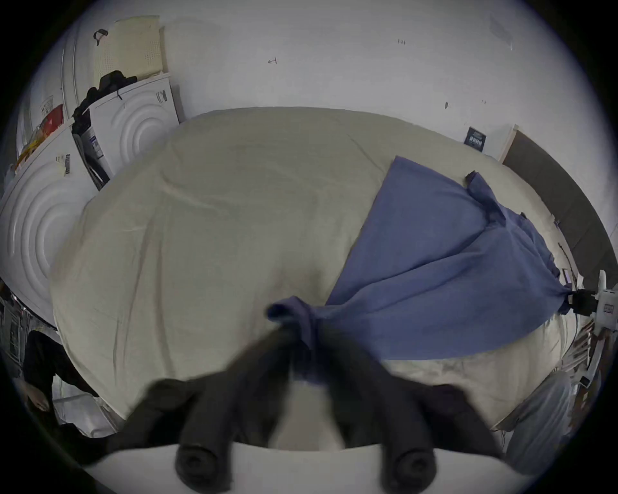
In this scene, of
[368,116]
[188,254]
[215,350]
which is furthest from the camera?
[368,116]

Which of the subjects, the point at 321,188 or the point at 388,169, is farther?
the point at 388,169

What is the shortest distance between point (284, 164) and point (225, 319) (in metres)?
0.273

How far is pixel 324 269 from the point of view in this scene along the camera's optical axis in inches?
7.38

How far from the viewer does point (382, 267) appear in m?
0.187

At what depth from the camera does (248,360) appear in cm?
6.8

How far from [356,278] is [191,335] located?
0.174m

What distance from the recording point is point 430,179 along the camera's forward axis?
293mm

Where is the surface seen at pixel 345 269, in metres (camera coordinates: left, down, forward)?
(-0.037, 0.023, 0.187)

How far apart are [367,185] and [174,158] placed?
0.481 m

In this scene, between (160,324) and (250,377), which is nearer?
(250,377)

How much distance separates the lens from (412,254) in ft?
0.646

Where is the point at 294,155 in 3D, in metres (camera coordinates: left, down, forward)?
(0.031, -0.187, 0.337)

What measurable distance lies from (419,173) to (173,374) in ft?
1.574

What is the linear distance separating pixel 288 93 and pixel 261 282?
103.4 cm

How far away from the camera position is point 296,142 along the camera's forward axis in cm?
38.0

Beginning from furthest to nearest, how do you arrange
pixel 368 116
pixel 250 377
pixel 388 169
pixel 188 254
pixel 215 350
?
1. pixel 368 116
2. pixel 388 169
3. pixel 188 254
4. pixel 215 350
5. pixel 250 377

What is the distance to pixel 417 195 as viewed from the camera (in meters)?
0.264

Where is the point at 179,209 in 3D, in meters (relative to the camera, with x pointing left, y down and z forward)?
(0.206, -0.060, 0.238)

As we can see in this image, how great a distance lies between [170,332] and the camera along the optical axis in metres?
0.136

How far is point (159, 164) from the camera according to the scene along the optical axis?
0.349 metres

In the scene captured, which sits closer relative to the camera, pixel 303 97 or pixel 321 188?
pixel 321 188

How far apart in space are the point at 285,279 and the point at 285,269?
0.012 metres
